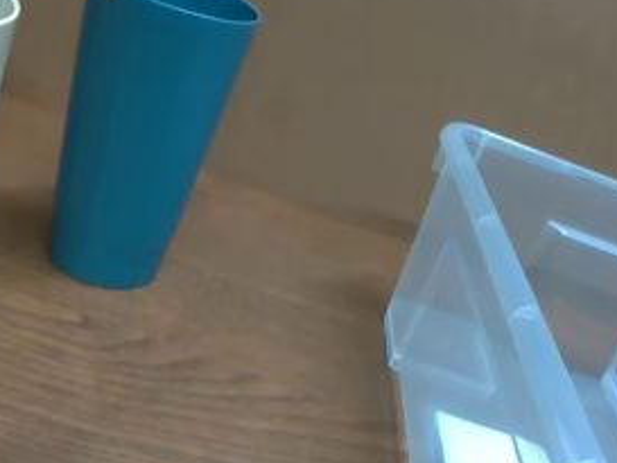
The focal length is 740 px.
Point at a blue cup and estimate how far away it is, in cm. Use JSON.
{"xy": [166, 37], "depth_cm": 34.0}
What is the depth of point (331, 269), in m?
0.535
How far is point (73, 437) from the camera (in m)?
0.318
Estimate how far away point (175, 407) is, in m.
0.357
